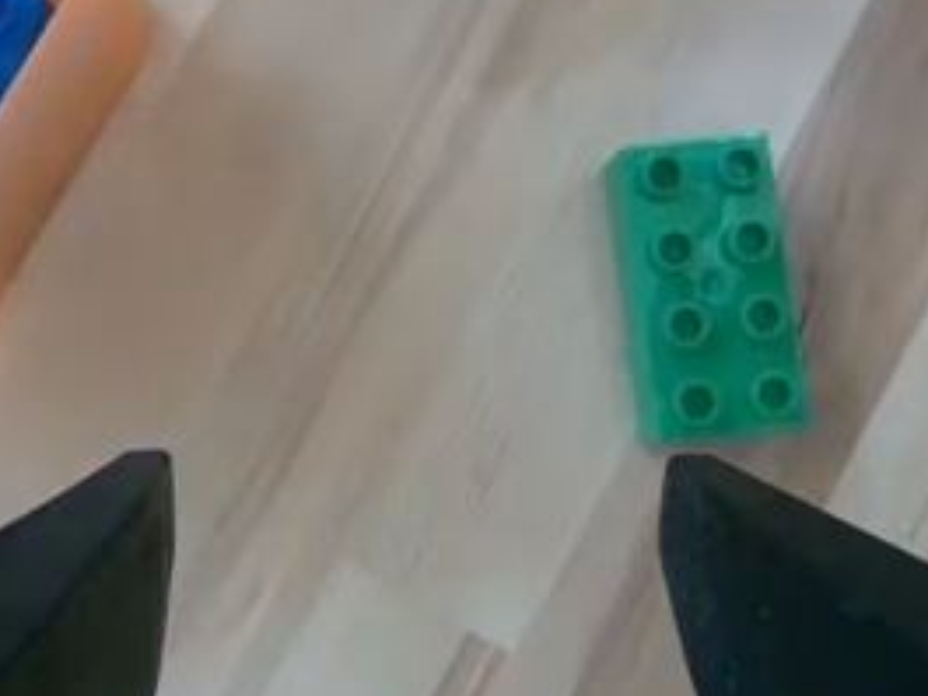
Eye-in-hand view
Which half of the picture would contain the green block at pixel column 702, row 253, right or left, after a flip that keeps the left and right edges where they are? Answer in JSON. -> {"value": "right"}
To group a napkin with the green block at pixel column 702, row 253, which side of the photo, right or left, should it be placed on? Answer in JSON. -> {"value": "right"}
